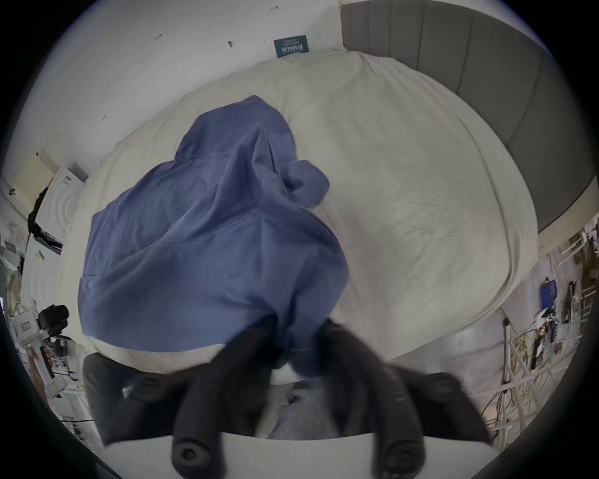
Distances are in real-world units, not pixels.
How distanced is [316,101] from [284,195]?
0.240m

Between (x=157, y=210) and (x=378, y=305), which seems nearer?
(x=378, y=305)

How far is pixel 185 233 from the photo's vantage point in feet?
0.643

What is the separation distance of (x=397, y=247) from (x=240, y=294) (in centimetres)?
16.8

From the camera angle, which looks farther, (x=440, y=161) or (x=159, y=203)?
(x=159, y=203)

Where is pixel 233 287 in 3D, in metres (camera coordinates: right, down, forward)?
(-0.070, 0.051, 0.176)

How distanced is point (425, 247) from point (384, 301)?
0.072 m

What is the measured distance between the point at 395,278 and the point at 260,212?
0.510 ft

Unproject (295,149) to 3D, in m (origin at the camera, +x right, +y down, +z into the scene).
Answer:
(-0.006, -0.126, 0.227)

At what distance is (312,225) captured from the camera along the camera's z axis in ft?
0.545

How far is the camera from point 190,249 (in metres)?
0.197

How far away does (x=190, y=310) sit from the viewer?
0.588 feet

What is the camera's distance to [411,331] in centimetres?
13.4

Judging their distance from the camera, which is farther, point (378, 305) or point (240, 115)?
point (240, 115)

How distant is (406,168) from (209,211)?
24.9 centimetres

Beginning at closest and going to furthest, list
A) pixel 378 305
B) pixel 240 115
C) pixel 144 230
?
1. pixel 378 305
2. pixel 144 230
3. pixel 240 115

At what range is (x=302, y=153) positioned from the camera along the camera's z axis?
223 mm

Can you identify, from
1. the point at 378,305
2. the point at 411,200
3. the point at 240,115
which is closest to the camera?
the point at 378,305

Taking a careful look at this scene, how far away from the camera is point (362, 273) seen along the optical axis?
160 millimetres

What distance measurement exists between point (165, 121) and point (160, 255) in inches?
23.91

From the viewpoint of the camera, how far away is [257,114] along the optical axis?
257 millimetres

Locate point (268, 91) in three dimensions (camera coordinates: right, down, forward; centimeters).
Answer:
(-7.5, -35.3, 32.0)

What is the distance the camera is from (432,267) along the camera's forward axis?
0.147m
